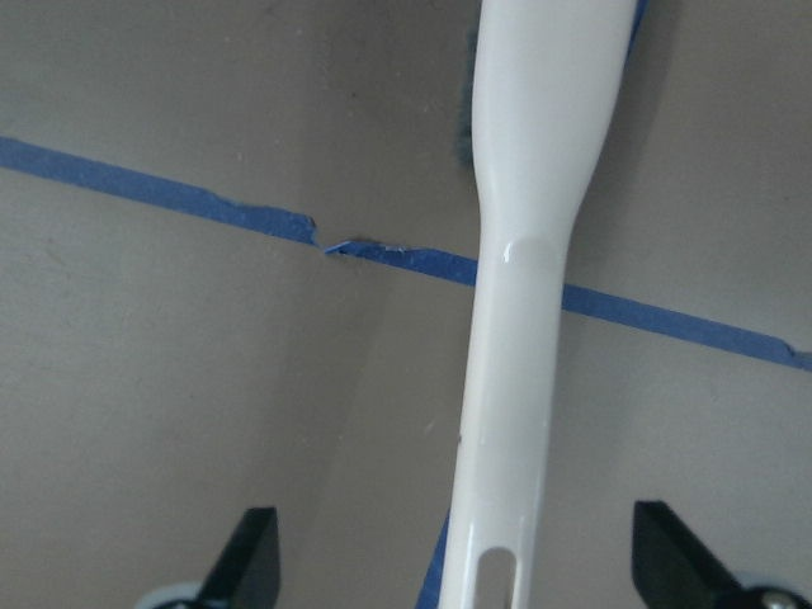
(1) By how much, and which way, is the white brush handle off to the side of the gripper?
Solution: 0.026 metres to the right
(2) If the end effector travels 0.02 metres straight along where it's pointed, does it stop short of the white brush handle? Write 1 for yes and 0 for no.
Solution: 0
(3) Looking at the wrist feed, should the fingers be moved up or down to point at the white brush handle?
Solution: Up
